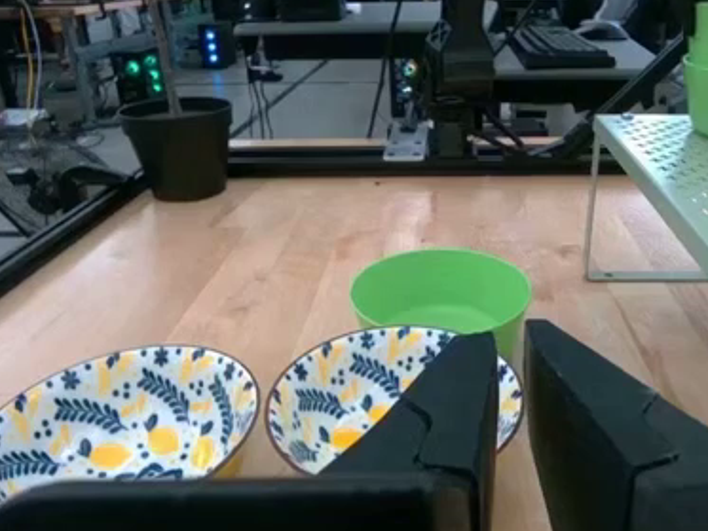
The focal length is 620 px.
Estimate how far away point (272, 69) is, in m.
1.22
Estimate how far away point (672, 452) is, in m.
0.06
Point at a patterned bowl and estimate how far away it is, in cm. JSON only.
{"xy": [143, 414], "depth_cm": 32.0}
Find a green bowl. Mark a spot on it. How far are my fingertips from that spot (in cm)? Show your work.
Where the fingertips would meet: pixel (502, 341), depth ≈ 11.0 cm
Green bowl: pixel (454, 291), depth ≈ 45.0 cm
Forward = object depth - fingertip depth = 45.0 - 11.0 = 34.0 cm
Right of the fingertips ≈ -0.4 cm
Down from the fingertips ≈ 2.2 cm
Distance = √(forward² + right² + down²) = √(34.0² + (-0.4)² + 2.2²) = 34.1 cm
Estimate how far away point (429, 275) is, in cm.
45.6
